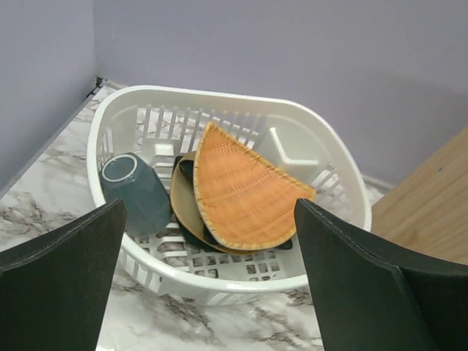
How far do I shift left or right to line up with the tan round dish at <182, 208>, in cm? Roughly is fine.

5 cm left

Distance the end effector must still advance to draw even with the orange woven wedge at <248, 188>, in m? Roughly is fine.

0.23 m

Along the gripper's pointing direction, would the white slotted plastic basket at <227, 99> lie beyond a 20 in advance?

No

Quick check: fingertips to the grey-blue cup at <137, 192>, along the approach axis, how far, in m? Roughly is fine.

0.15 m

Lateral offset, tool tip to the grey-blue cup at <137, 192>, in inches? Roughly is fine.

4 in left

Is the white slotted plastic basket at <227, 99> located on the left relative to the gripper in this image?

No

